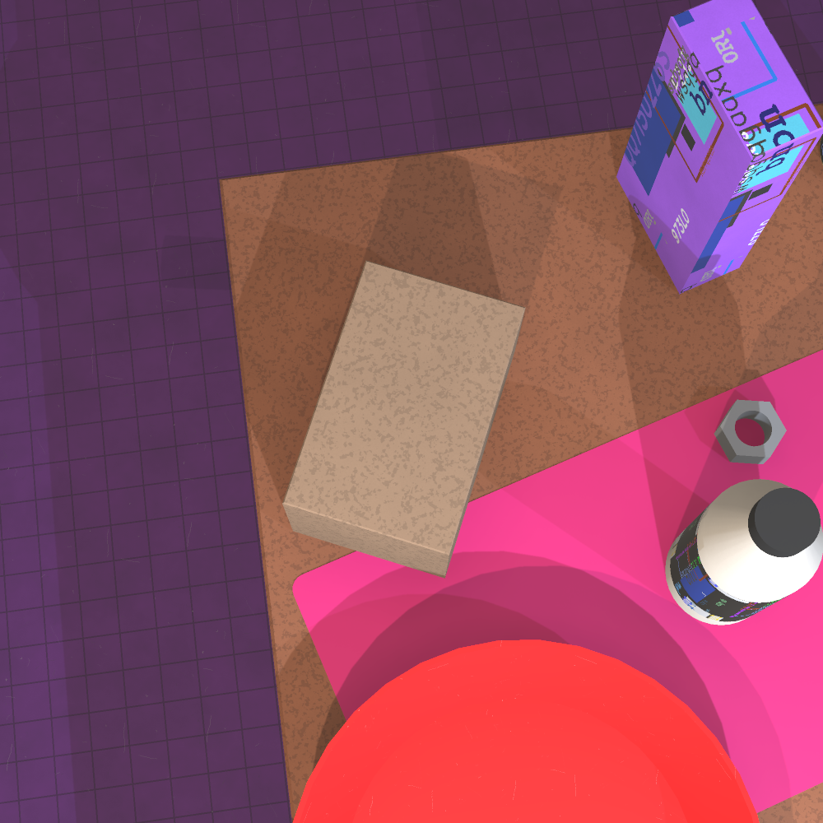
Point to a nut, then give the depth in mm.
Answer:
(755, 414), 806 mm

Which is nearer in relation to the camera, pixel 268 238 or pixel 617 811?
pixel 617 811

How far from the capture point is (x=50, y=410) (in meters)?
1.615

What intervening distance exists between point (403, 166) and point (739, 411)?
24.5cm

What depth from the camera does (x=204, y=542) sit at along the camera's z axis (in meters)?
1.576

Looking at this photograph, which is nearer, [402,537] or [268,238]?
[402,537]

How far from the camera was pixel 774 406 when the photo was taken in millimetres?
818

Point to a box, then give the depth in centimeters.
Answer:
(715, 140), 69.3 centimeters

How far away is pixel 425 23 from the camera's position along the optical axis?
174.9 centimetres

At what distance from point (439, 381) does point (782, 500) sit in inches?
7.36

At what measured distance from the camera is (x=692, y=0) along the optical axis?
1.760 meters

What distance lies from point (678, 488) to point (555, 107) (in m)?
1.002

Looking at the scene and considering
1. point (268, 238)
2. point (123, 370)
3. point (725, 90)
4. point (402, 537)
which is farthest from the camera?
point (123, 370)

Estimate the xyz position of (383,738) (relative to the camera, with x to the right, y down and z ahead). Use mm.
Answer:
(-15, 171, 750)

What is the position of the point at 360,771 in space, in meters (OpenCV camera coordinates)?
(-0.027, 0.188, 0.747)

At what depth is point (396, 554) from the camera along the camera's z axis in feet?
2.507

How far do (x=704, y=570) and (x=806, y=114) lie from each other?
0.734 ft

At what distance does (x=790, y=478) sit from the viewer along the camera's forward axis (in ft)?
2.649

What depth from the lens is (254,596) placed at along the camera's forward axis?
1.560 meters
